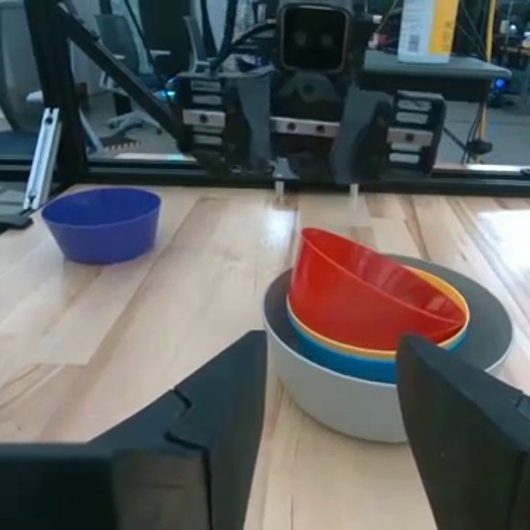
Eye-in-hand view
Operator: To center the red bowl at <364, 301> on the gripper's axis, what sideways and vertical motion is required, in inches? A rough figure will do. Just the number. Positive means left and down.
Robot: (-1, 2)
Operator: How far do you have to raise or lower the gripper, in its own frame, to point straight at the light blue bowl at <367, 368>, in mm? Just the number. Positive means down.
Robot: 82
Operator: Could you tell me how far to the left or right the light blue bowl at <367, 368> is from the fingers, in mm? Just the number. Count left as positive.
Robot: -27
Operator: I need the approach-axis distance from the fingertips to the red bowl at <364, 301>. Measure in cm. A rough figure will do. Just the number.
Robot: 13
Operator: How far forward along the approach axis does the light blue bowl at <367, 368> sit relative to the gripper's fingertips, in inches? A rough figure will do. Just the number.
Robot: 5
